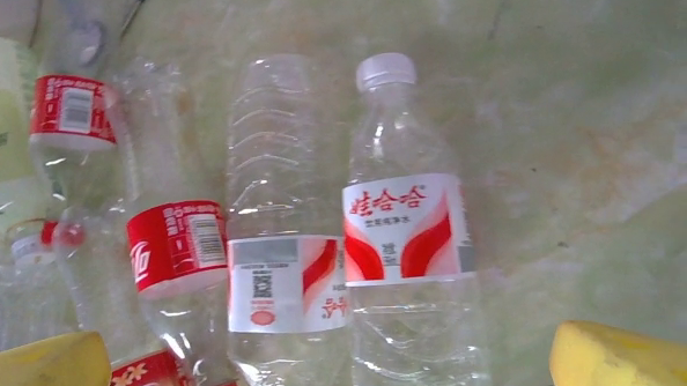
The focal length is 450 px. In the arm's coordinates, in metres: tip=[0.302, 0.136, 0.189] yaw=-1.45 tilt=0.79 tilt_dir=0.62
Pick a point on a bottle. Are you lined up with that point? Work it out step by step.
Bottle: at (421, 368)
Going straight down, the gripper lands at: (453, 310)
Error right in the image ~ -0.015 m
Error up in the image ~ -0.024 m
Image right, in the arm's axes = (cos(yaw), sin(yaw)) = (cos(-1.45), sin(-1.45)) = (0.121, -0.993)
Image up, in the arm's axes = (-sin(yaw), cos(yaw)) = (0.993, 0.121)
Move = error right * image right + error up * image up = -0.015 * (0.121, -0.993) + (-0.024) * (0.993, 0.121) = (-0.026, 0.012) m
Target = tip + move = (0.302, 0.136) + (-0.026, 0.012) = (0.276, 0.148) m
Length of the move = sqrt((-0.026)**2 + 0.012**2) = 0.029 m
Lined up (within 0.02 m)? 0.029 >= 0.02, so no
